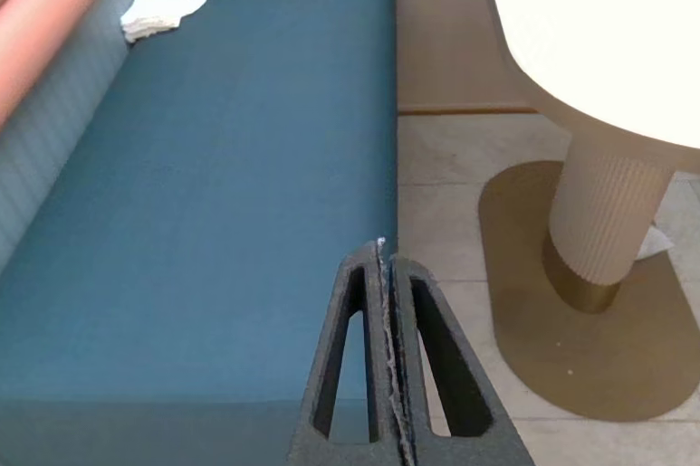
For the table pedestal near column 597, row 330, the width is 386 millimetres.
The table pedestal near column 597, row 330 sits 1119 millimetres from the camera.
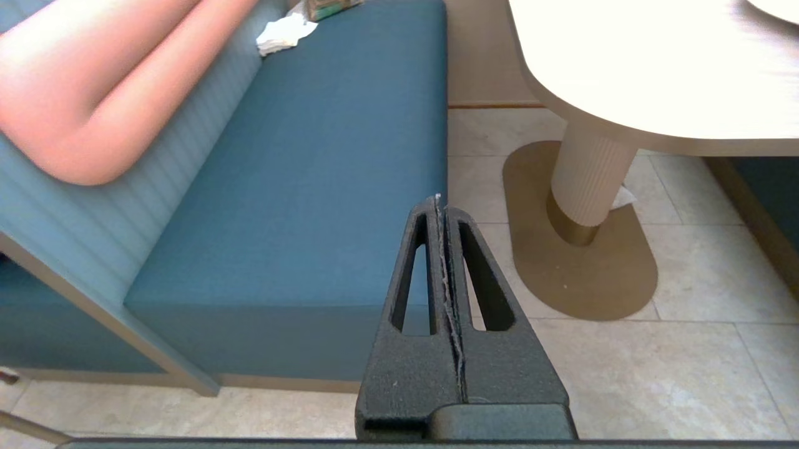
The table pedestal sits 1102 millimetres from the camera.
